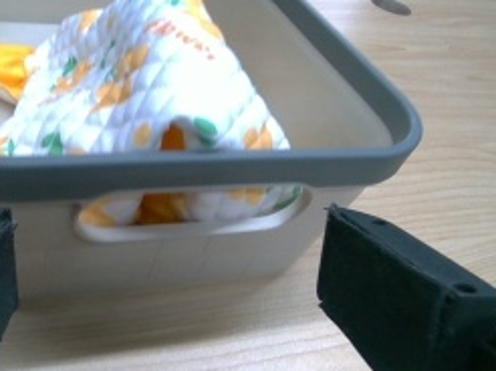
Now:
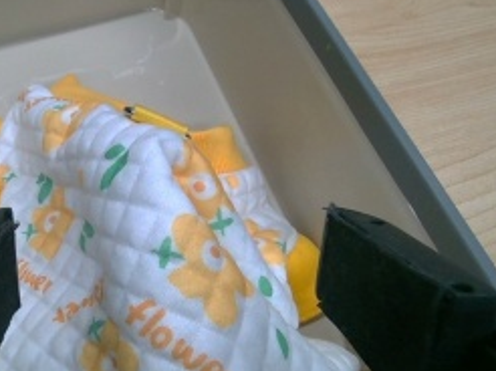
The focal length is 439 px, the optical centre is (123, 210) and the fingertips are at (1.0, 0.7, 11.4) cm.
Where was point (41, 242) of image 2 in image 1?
[61, 89]
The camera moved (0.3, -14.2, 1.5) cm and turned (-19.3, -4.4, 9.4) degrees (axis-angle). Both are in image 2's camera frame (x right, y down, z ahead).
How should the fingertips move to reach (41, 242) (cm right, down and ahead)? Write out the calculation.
Match in image 1: (61, 89)
Lens distortion: small
With the camera's turn undone = (61, 89) rotated by (19.3, 4.4, -9.4) degrees = (53, -79)
Parallax in y = -79 - 242 = -321 px
Pixels from centre = -79 - 210 = -289 px
Depth = (focal length * move down - pixels from centre * move ahead) / parallax = (439 * (-14.2) - (-289) * 1.5) / (-321) = (-6233.8 - (-433.5)) / (-321) = -5800.3 / (-321) = 18.1 cm
Right of the camera = (x - centre x) * depth / focal length = (41 - 123) * 18.1 / 439 = -3.4 cm
Down from the camera = (y - centre y) * depth / focal length = (242 - 210) * 18.1 / 439 = 1.3 cm
Offset = (right, down, depth) - fingertips = (-3.4, 1.3, 18.1) - (1.0, 0.7, 11.4) = (-4.4, 0.6, 6.7) cm
Is that point where the fingertips would close? no
